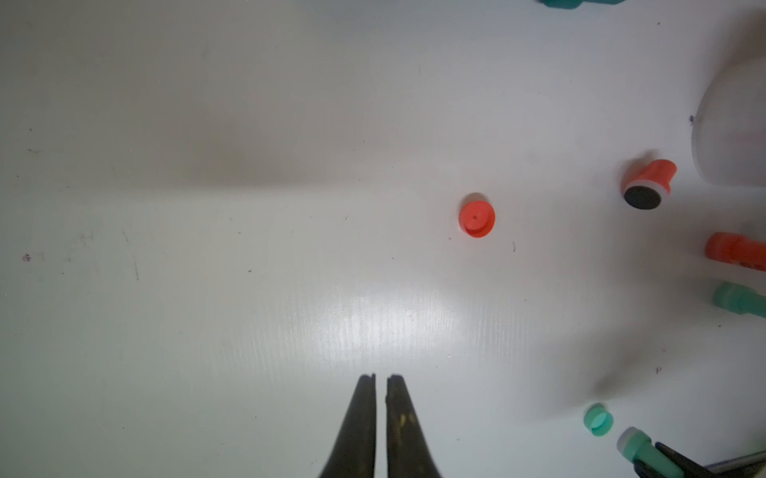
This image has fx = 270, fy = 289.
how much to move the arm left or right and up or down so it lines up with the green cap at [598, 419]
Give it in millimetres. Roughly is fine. Needs 216 mm to the right and 183 mm down to point at the green cap at [598, 419].
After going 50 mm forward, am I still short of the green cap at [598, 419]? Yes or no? yes
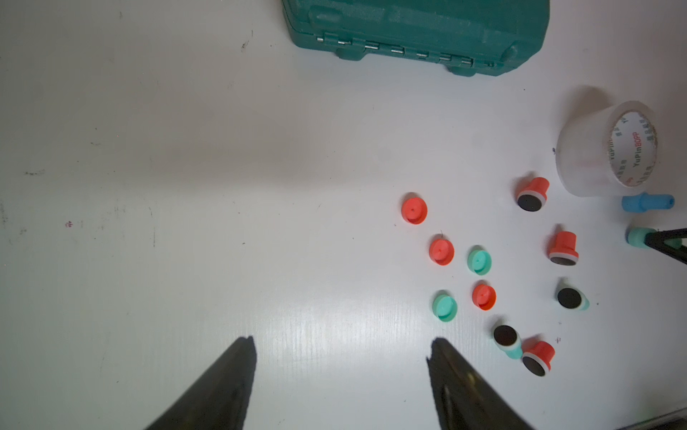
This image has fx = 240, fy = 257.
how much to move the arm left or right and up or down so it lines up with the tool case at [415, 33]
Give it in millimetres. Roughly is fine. Needs 62 mm to the right and 124 mm up to point at the tool case at [415, 33].
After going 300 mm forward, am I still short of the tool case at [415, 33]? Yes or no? no
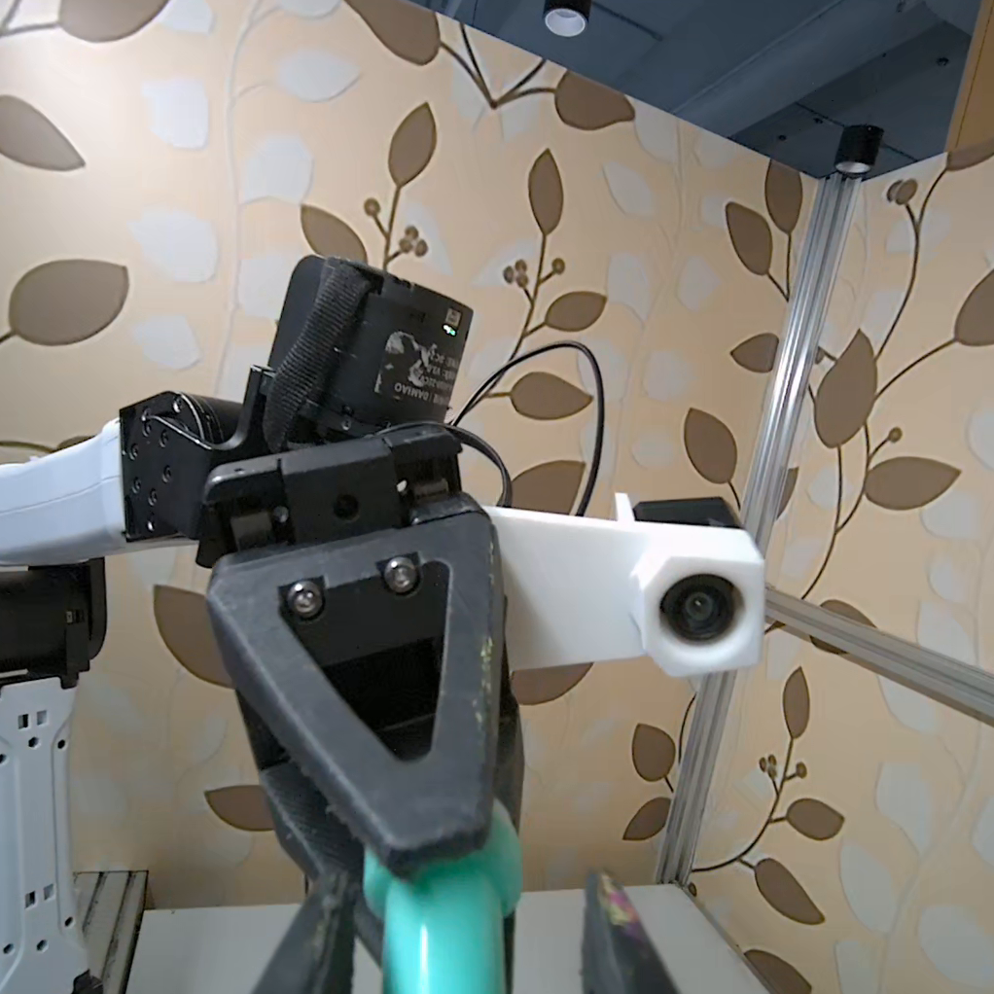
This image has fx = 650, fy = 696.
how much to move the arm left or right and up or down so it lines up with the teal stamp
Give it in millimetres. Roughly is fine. Needs 5 mm to the left and 6 mm down to point at the teal stamp.
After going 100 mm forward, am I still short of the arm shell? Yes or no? yes
